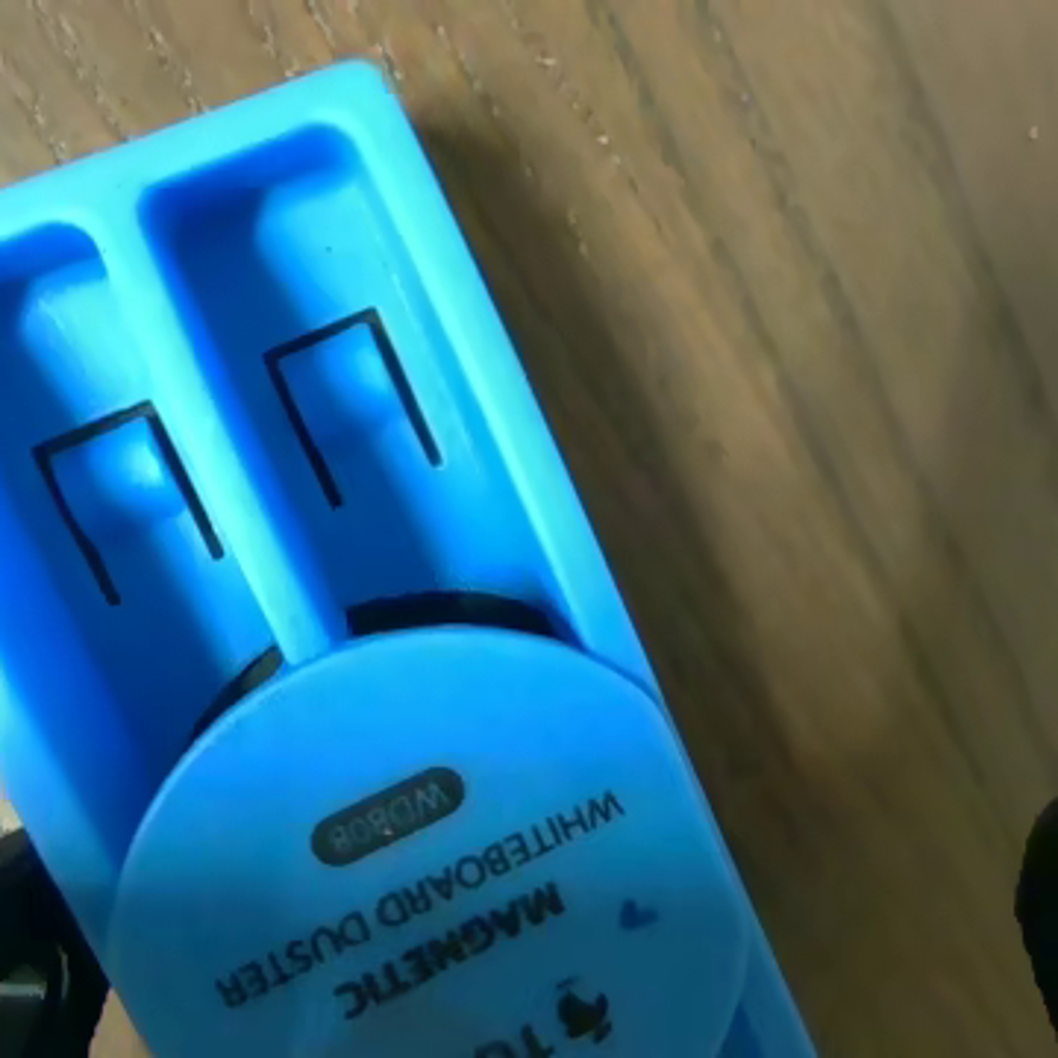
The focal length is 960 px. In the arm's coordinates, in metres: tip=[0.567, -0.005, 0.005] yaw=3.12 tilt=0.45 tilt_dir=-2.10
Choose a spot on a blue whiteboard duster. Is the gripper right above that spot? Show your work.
Blue whiteboard duster: at (307, 677)
Going straight down, the gripper lands at: (559, 874)
Gap right in the picture ≈ -0.025 m
Gap up in the picture ≈ 0.023 m
Picture right, in the arm's axes = (cos(yaw), sin(yaw)) = (cos(3.12), sin(3.12)) = (-1.000, 0.022)
Picture up, in the arm's axes = (-sin(yaw), cos(yaw)) = (-0.022, -1.000)
Move = gap right * picture right + gap up * picture up = -0.025 * (-1.000, 0.022) + 0.023 * (-0.022, -1.000) = (0.024, -0.024) m
Target = tip + move = (0.567, -0.005) + (0.024, -0.024) = (0.591, -0.029) m
Length of the move = sqrt(0.024^2 + (-0.024)^2) = 0.034 m
Lined up (within 0.02 m)? 0.034 >= 0.02, so no
